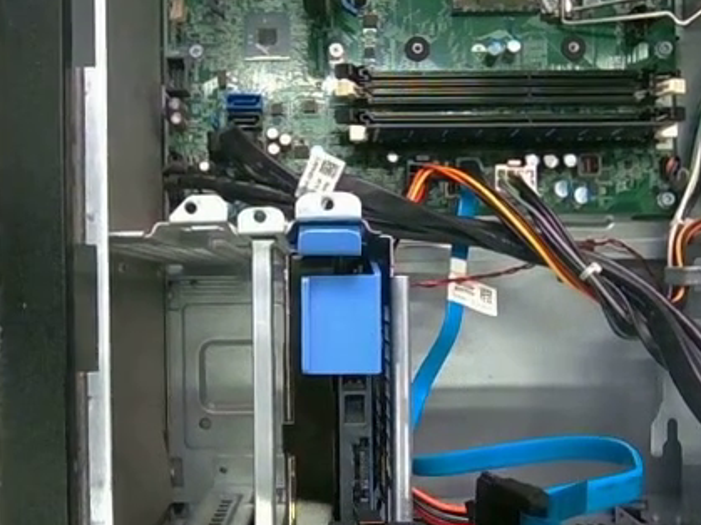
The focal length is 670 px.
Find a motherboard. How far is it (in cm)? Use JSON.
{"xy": [385, 29], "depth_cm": 31.8}
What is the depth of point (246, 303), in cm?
32.9
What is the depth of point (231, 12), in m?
0.318
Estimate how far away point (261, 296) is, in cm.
18.0
